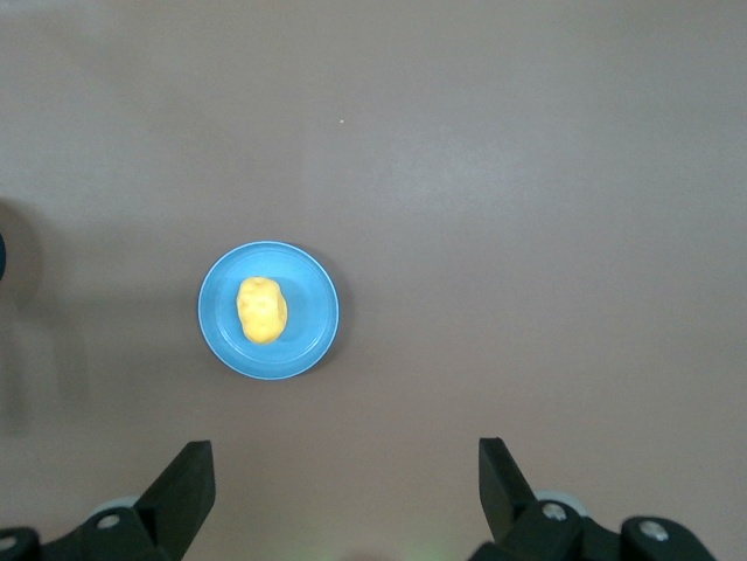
Q1. How wide should I open the fingers to get around the potato at pixel [259, 309]? A rough figure will do.
A1. 65 mm

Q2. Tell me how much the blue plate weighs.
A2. Can't tell from the photo.

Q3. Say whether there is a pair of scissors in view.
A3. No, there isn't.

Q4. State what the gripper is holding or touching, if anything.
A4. Nothing.

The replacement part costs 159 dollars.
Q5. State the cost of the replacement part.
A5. The replacement part costs 159 dollars.

Q6. Give an estimate of the overall length of the potato at pixel [259, 309]. A rough figure will do.
A6. 90 mm

